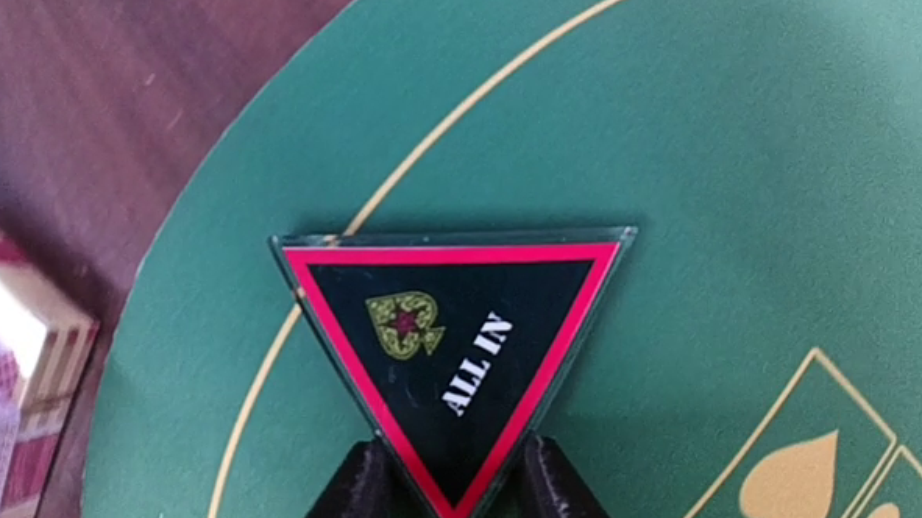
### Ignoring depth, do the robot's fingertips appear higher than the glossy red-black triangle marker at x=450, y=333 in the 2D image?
no

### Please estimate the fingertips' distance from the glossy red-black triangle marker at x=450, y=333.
0.028 metres

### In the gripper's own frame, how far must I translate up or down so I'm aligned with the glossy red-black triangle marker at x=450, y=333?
up: 0.026 metres

